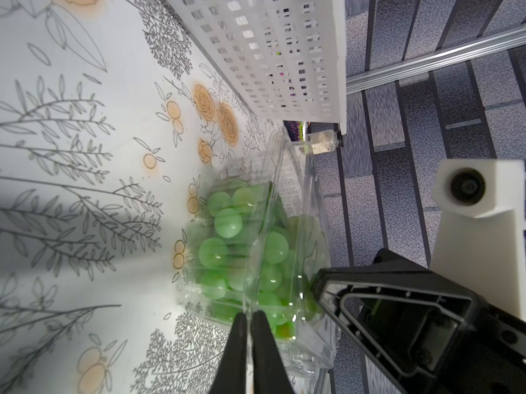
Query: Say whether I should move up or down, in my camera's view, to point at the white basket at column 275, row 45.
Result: up
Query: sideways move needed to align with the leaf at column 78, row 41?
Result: 0.073 m to the left
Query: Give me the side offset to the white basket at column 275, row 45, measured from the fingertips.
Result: 0.020 m to the right
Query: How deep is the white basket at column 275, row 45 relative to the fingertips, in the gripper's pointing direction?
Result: 0.122 m
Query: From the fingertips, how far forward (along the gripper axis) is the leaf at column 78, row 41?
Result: 0.051 m
